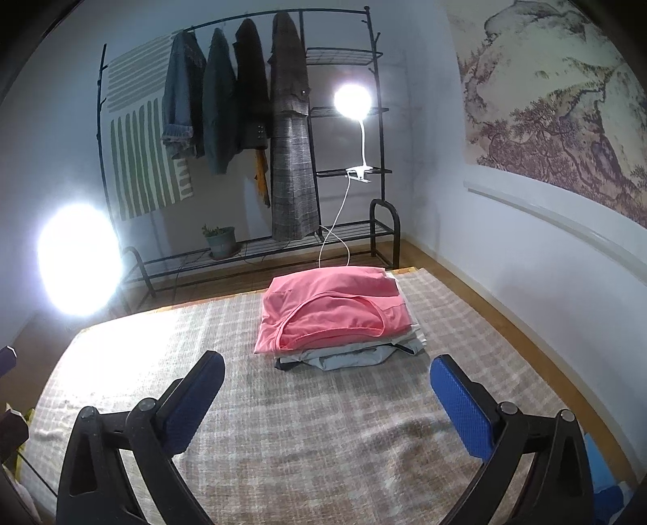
closer to viewer point (403, 241) vs the checked blanket at pixel (283, 424):
checked blanket at pixel (283, 424)
viewer distance to point (197, 115) (m):
0.659
Euclidean the checked blanket at pixel (283, 424)–point (430, 156) (m):
1.459
point (430, 156) camera distance (m):
1.216
point (257, 271) observed depth (m):
1.424
